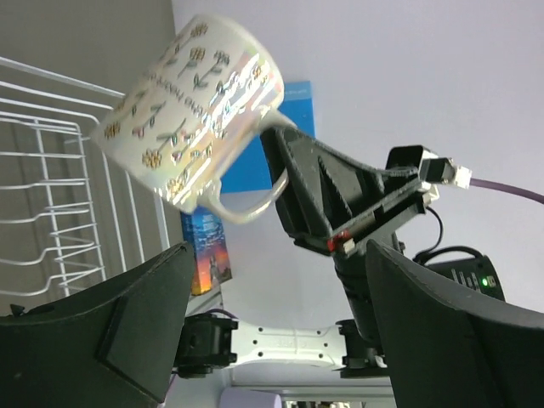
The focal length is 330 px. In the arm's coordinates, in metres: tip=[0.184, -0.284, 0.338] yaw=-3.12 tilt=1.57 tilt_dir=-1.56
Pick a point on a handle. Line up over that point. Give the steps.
Handle: pixel (210, 199)
Spot straight below the gripper: left of the image
Error right in the image ~ 0.036 m
Error up in the image ~ 0.069 m
Image right, in the arm's axes = (cos(yaw), sin(yaw)) = (cos(-3.12), sin(-3.12)) = (-1.000, -0.022)
Image up, in the arm's axes = (-sin(yaw), cos(yaw)) = (0.022, -1.000)
Move = error right * image right + error up * image up = 0.036 * (-1.000, -0.022) + 0.069 * (0.022, -1.000) = (-0.034, -0.070) m
Goal = tip + move = (0.184, -0.284) + (-0.034, -0.070) = (0.150, -0.354) m
Length of the move = sqrt((-0.034)**2 + (-0.070)**2) = 0.078 m
Lined up before the move (within 0.02 m)? 0.078 >= 0.02, so no
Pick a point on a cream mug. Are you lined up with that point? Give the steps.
Cream mug: pixel (210, 93)
Spot straight below the gripper: left of the image
Error right in the image ~ -0.021 m, after correcting for the viewing angle (in raw pixels, the point is right of the landing spot)
Error up in the image ~ 0.106 m
Image right, in the arm's axes = (cos(yaw), sin(yaw)) = (cos(-3.12), sin(-3.12)) = (-1.000, -0.022)
Image up, in the arm's axes = (-sin(yaw), cos(yaw)) = (0.022, -1.000)
Move = error right * image right + error up * image up = -0.021 * (-1.000, -0.022) + 0.106 * (0.022, -1.000) = (0.023, -0.106) m
Goal = tip + move = (0.184, -0.284) + (0.023, -0.106) = (0.207, -0.390) m
Length of the move = sqrt(0.023**2 + (-0.106)**2) = 0.108 m
Lined up (within 0.02 m)? 0.108 >= 0.02, so no
